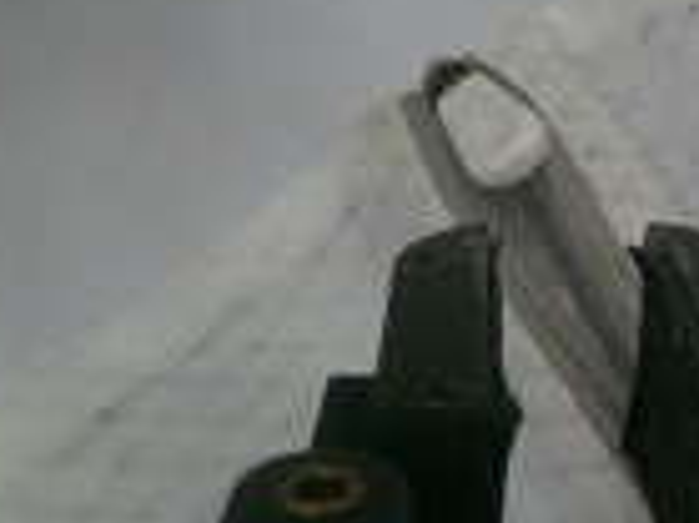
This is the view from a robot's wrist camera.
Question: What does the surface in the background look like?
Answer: whitish, with faint grey marks

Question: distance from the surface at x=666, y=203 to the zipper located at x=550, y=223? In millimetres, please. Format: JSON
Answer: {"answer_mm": 17}

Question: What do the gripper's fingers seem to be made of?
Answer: They seem to be made of dark plastic.

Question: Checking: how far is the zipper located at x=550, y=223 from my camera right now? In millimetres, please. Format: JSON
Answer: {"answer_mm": 130}

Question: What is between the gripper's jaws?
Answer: a grey zipper

